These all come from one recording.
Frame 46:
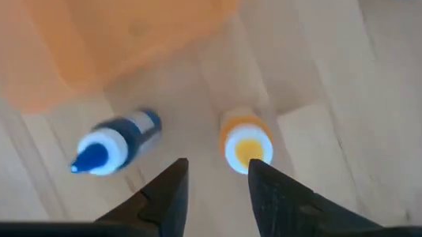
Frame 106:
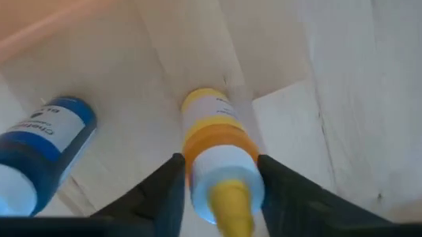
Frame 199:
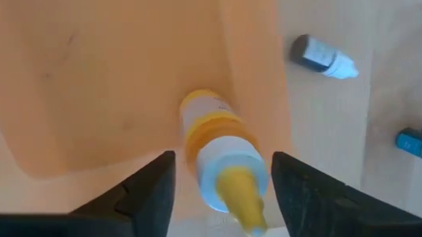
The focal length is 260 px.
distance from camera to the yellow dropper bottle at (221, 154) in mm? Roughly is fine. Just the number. 94
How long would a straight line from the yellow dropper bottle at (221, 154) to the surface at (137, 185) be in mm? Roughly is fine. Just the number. 33
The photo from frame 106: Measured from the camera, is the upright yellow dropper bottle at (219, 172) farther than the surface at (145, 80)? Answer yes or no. No.
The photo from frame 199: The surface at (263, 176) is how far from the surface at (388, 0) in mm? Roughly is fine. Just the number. 169
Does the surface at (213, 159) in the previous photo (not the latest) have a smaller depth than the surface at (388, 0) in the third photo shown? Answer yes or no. Yes.
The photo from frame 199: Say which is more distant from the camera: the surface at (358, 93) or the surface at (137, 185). surface at (358, 93)
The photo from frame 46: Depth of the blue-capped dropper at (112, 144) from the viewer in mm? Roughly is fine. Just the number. 151
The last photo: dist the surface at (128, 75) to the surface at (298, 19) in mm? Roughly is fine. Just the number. 120
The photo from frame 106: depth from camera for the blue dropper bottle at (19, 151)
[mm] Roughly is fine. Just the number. 97
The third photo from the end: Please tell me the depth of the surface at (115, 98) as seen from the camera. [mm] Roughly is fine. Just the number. 241
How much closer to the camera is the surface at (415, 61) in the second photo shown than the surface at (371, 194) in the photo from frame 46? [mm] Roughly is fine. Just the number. 50
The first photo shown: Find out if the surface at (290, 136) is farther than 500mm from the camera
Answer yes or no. No.
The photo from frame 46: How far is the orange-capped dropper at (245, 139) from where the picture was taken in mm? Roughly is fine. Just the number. 148
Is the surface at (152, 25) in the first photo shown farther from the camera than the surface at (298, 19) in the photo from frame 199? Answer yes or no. Yes.
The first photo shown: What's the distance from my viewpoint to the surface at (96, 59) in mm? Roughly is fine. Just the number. 236
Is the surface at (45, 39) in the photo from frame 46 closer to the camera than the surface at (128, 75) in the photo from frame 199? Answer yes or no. No.
